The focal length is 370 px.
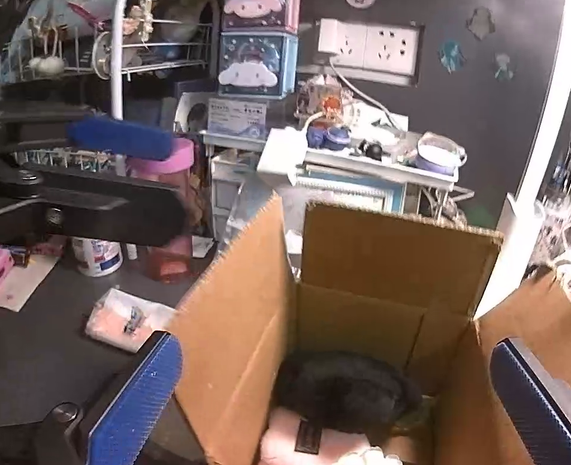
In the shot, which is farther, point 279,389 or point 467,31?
point 467,31

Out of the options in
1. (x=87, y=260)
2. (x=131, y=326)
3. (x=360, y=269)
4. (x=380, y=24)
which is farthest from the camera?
(x=380, y=24)

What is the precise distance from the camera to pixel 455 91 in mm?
492

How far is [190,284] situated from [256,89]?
259 mm

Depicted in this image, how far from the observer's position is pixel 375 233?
23.1 cm

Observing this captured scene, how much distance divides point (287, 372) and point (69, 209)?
0.202 metres

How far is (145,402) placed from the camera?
84 millimetres

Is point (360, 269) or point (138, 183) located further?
point (360, 269)

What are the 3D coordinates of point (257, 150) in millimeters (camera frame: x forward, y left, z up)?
(467, 37, 104)

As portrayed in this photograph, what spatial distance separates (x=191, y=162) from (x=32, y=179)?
0.328 metres

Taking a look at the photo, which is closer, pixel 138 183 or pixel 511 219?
pixel 138 183

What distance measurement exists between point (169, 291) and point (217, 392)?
0.292 meters

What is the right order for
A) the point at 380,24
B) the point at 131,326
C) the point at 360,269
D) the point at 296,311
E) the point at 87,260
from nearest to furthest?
the point at 360,269 → the point at 296,311 → the point at 131,326 → the point at 87,260 → the point at 380,24

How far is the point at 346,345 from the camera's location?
0.282m

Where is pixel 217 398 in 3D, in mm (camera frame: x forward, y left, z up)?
(161, 34, -78)

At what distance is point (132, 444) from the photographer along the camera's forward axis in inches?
2.95

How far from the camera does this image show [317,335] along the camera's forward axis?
11.30 inches

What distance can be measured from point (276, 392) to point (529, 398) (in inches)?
7.92

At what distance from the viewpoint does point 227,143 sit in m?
0.479

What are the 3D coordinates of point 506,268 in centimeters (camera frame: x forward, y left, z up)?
(39.7, -27.2, -4.5)

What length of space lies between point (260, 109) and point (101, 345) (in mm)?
335

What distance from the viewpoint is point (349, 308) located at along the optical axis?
10.45 inches

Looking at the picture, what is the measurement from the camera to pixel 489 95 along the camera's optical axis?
0.472 meters
